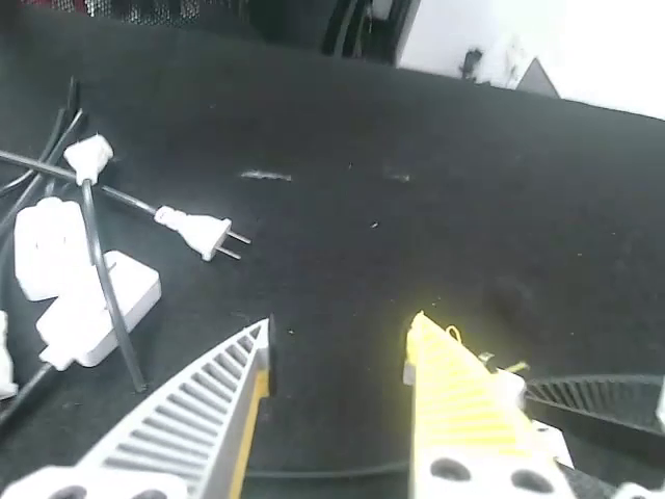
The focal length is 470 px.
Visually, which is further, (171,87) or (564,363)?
(171,87)

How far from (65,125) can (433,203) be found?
24.7 cm

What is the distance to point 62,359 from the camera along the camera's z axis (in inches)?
7.91

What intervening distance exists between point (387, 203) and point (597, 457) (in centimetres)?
18.4

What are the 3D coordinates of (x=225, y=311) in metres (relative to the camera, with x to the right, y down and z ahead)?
(-0.049, 0.036, 0.245)

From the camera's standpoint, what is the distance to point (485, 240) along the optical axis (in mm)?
317

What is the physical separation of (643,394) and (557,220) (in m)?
0.21

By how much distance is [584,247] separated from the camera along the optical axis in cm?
33.2

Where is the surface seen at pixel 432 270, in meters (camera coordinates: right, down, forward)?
(0.069, 0.017, 0.291)

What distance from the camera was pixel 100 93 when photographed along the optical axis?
1.091 feet

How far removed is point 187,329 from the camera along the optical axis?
9.26 inches

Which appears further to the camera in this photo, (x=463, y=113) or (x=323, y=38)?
(x=323, y=38)

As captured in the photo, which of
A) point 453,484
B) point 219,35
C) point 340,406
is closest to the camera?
point 453,484

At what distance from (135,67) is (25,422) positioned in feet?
0.87

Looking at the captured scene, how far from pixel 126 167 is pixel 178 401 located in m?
0.24

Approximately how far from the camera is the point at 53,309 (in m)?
0.21

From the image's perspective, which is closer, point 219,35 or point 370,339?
point 370,339

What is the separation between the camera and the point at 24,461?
0.19 metres

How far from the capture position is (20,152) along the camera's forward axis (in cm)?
28.2

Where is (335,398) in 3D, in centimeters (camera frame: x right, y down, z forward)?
(0.7, 7.5, 22.8)

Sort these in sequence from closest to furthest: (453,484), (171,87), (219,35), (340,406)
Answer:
(453,484), (340,406), (171,87), (219,35)

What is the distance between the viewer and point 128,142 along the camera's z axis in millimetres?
307

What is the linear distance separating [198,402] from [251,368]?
0.054ft
